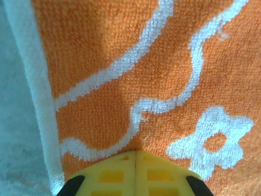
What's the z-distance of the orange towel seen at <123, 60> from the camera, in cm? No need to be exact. Approximately 7 cm.
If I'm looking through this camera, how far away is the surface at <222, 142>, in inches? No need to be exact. Its depth is about 4 in.
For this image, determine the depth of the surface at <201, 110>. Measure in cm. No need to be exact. Around 8 cm.
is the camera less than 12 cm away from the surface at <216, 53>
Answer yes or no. yes
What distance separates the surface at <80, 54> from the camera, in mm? Looks like 68 mm.
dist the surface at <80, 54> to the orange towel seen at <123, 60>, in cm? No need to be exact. About 2 cm.
